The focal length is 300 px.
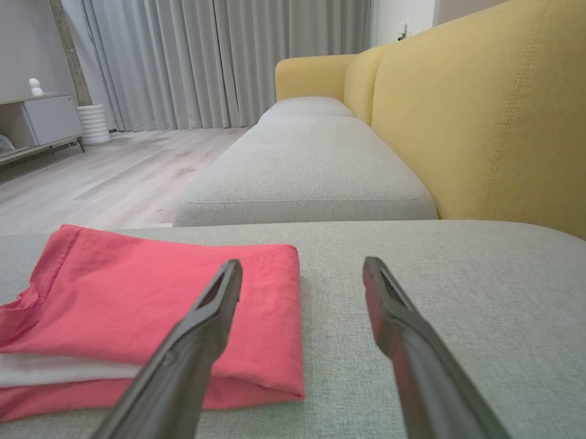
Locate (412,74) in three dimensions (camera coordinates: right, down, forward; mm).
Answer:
(343, -416, 885)

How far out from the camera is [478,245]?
1.122ft

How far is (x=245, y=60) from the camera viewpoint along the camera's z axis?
3.369 meters

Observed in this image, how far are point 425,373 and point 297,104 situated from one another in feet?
7.141

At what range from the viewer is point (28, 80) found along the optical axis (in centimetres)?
255.2

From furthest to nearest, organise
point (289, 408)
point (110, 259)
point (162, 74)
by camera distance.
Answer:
1. point (162, 74)
2. point (110, 259)
3. point (289, 408)

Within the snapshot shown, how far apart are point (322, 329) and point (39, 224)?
1644mm

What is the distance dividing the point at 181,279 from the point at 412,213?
494 mm

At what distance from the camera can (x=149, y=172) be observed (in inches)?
80.94

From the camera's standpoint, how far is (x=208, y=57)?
3371mm

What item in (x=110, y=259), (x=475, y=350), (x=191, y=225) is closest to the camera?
(x=475, y=350)

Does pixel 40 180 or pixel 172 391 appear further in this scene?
pixel 40 180

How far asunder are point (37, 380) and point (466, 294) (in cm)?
32.2

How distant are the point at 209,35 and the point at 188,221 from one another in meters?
3.368

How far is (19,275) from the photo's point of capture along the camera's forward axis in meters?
0.311

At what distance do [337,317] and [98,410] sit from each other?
6.63 inches

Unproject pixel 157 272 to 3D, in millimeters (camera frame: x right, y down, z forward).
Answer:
(-104, 41, 230)

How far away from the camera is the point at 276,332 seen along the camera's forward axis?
0.189 m

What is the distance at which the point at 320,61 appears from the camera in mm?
2624

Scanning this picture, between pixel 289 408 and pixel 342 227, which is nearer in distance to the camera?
pixel 289 408

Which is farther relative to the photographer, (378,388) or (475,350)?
(475,350)

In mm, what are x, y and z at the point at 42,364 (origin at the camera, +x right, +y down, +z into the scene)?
(-158, 91, 179)

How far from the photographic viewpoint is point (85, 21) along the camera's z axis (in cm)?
326.8
